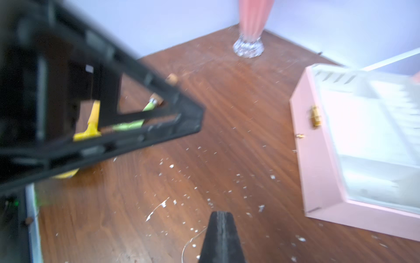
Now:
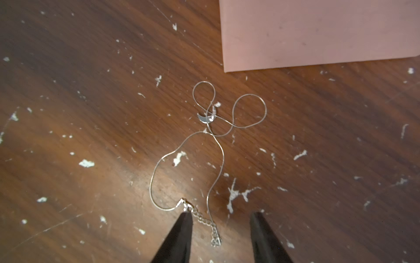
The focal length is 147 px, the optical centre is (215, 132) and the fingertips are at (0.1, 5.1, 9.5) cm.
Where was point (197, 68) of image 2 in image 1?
[286, 207]
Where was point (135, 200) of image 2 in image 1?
out of view
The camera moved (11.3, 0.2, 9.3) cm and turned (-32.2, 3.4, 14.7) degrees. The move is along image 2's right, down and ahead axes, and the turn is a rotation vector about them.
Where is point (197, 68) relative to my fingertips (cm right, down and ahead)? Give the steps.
In image 1: (286, 207)
Lens distortion: small
Without the rotation = (286, 207) rotated by (32.2, -3.4, -14.7) degrees = (275, 102)
Disparity in x = 275 - 197 = 78 px
Pixels from centre = 275 - 215 = 60 px
Depth = (focal length · move right - pixels from centre · move ahead) / disparity = (147 · 11.3 - 60 · 9.3) / 78 = (1661.1 - 558) / 78 = 1103.1 / 78 = 14.1 cm
Right of the camera ≈ -1.7 cm
Down from the camera ≈ -5.7 cm
Offset = (right, down, depth) - fingertips = (-1.7, -5.7, 14.1) - (0.1, 5.1, 9.5) = (-1.8, -10.8, 4.6) cm
Is that point where the fingertips would close? no
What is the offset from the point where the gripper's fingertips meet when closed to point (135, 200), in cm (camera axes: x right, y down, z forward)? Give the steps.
In image 1: out of view, so can't triangulate
Depth by eye ≈ 13.0 cm
Right of the camera ≈ -7.1 cm
Down from the camera ≈ 5.6 cm
Offset = (right, down, depth) - fingertips = (-7.1, 5.6, 13.0) - (0.1, 5.1, 9.5) = (-7.2, 0.5, 3.5) cm
Is that point where the fingertips would close? no
